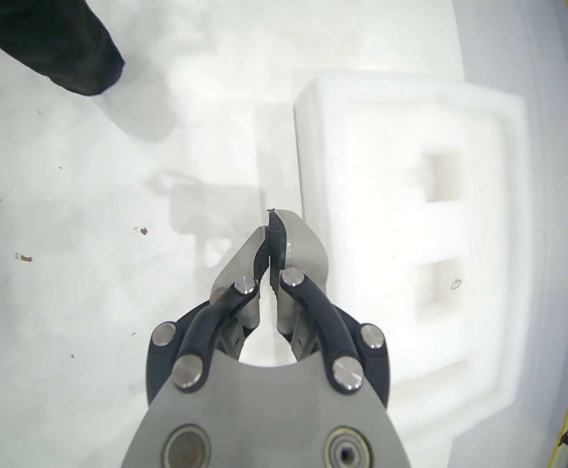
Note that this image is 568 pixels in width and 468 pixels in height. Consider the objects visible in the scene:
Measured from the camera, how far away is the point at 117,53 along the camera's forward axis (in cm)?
10.1

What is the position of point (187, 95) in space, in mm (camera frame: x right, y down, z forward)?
(-64, -96, 151)

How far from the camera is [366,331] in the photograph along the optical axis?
7.2cm

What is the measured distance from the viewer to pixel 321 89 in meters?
0.13

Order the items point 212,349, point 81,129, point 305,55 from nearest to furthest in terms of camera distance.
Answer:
point 212,349
point 81,129
point 305,55

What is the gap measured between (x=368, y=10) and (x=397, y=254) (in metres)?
0.21

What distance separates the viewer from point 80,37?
0.240 feet

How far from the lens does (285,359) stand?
178 mm

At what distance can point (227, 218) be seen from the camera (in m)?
0.16

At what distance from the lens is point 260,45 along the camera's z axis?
158 millimetres

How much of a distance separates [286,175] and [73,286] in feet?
0.57

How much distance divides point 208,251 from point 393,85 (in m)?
0.18

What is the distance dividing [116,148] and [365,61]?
0.21m

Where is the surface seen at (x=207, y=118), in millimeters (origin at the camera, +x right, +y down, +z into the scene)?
(-49, -80, 155)

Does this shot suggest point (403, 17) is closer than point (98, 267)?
No

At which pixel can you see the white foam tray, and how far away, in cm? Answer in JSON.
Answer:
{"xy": [399, 221], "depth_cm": 15.5}

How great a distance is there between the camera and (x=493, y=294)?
17.2 centimetres

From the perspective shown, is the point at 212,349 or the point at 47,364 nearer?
the point at 212,349
